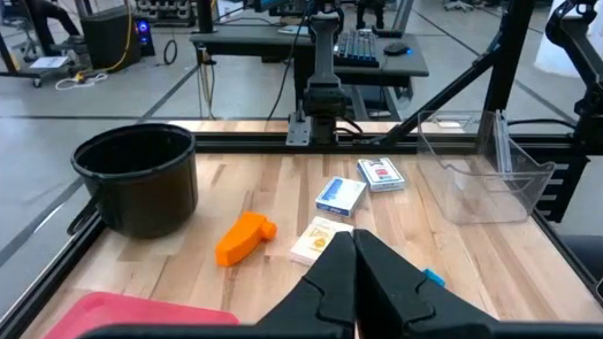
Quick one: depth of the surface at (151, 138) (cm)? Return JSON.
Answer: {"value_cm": 65.4}
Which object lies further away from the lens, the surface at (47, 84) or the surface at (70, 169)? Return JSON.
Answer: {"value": "surface at (47, 84)"}
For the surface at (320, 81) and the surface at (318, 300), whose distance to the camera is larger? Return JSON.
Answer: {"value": "surface at (320, 81)"}
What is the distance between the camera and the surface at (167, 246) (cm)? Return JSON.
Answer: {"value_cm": 58.0}
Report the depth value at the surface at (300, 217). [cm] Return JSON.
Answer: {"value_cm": 63.5}
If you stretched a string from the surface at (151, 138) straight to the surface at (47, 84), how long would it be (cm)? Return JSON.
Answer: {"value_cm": 395.7}
